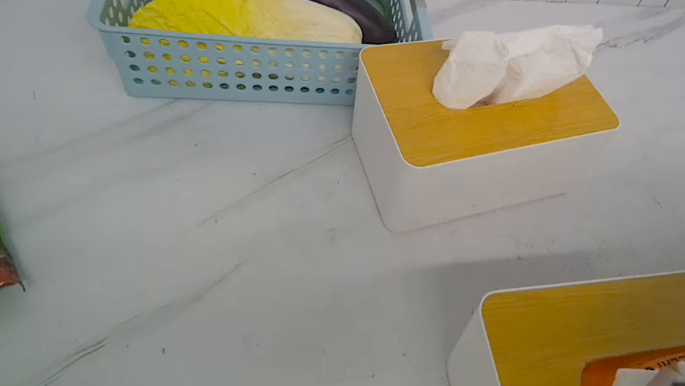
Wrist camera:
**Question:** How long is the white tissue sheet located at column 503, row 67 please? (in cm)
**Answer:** 12.0 cm

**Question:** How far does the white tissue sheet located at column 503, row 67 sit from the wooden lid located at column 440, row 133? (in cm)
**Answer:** 6.8 cm

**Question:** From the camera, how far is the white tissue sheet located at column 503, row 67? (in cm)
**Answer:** 37.6 cm

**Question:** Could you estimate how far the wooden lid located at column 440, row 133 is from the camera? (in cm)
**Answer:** 38.2 cm

